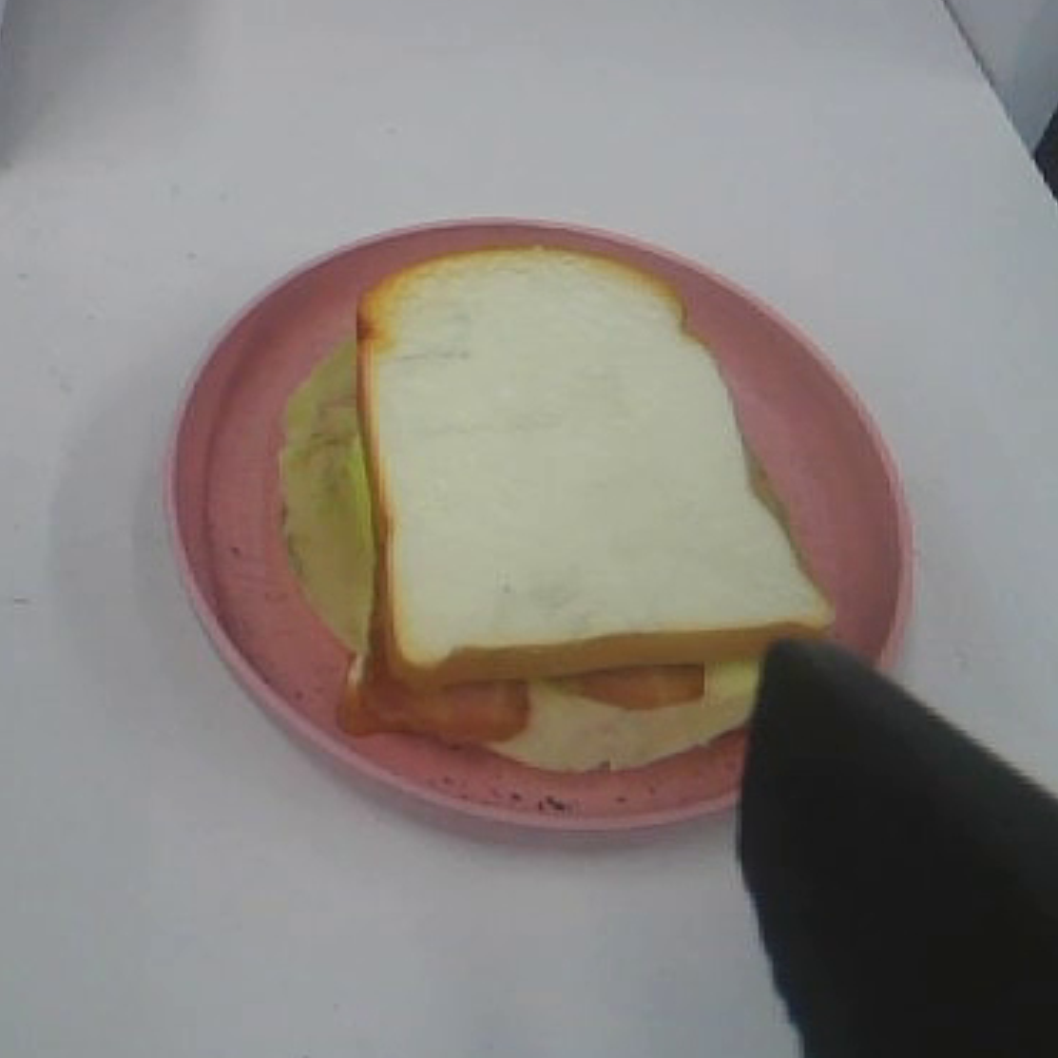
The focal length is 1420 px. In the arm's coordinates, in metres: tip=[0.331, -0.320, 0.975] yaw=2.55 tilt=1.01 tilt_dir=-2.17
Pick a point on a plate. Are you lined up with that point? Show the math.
Plate: pixel (249, 463)
Going straight down, the gripper lands: below the picture
Gap right in the picture ≈ -0.013 m
Gap up in the picture ≈ 0.192 m
Picture right, in the arm's axes = (cos(yaw), sin(yaw)) = (cos(2.55), sin(2.55)) = (-0.830, 0.558)
Picture up, in the arm's axes = (-sin(yaw), cos(yaw)) = (-0.558, -0.830)
Move = gap right × picture right + gap up × picture up = -0.013 × (-0.830, 0.558) + 0.192 × (-0.558, -0.830) = (-0.096, -0.167) m
New position = tip + move = (0.331, -0.320) + (-0.096, -0.167) = (0.235, -0.487) m
Distance to move = √((-0.096)² + (-0.167)²) = 0.193 m
Lined up (within 0.02 m)? 0.193 ≥ 0.02, so no
